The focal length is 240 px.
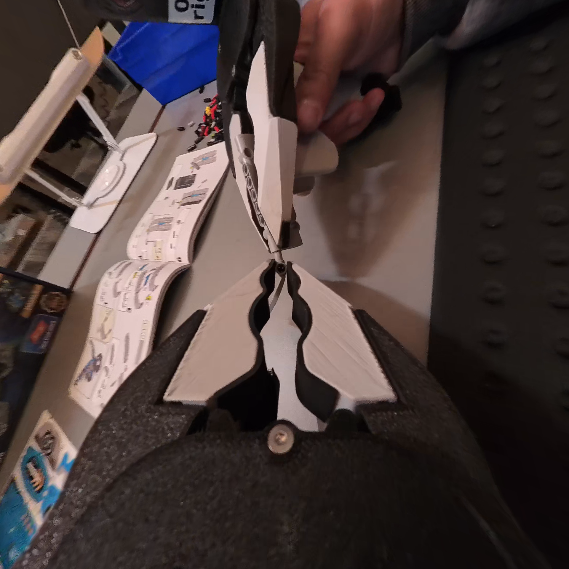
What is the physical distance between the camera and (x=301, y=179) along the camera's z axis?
17.9 cm

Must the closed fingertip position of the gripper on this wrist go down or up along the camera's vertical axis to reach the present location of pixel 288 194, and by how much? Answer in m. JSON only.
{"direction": "up", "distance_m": 0.035}

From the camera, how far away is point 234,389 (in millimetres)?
66

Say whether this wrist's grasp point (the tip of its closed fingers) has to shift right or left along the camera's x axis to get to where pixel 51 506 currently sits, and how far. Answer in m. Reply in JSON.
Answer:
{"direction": "left", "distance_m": 0.230}

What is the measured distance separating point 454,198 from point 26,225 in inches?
167.77

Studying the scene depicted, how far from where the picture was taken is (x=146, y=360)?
0.241 feet

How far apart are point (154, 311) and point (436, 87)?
0.328 meters

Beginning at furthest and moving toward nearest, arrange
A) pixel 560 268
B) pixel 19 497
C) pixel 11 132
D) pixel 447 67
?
pixel 11 132 → pixel 19 497 → pixel 447 67 → pixel 560 268

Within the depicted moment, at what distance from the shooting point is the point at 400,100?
0.204 m

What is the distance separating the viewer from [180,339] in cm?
8.1

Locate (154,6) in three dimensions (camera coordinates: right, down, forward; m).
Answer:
(-0.075, -0.161, 0.138)

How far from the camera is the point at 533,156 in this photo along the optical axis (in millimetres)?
132

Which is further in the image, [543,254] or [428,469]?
[543,254]

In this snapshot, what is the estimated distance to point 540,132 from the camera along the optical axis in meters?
0.135

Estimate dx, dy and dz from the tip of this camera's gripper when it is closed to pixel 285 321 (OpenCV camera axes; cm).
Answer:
(0.1, 4.4, 3.8)

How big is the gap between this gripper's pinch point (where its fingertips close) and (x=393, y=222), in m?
0.092

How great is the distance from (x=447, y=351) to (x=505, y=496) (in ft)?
0.188

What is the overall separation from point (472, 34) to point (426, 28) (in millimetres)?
37

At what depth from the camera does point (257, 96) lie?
0.422 feet

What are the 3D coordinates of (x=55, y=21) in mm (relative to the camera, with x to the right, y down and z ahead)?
(-311, -357, 324)

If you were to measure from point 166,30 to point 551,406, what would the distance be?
0.588 m

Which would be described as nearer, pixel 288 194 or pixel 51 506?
pixel 288 194

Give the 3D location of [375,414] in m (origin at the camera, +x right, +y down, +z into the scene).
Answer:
(0.023, 0.033, 0.060)

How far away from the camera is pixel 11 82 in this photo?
12.07 inches

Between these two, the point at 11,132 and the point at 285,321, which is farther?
the point at 11,132

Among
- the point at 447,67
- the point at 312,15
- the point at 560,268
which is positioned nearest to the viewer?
the point at 560,268

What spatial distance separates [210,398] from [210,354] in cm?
1.5
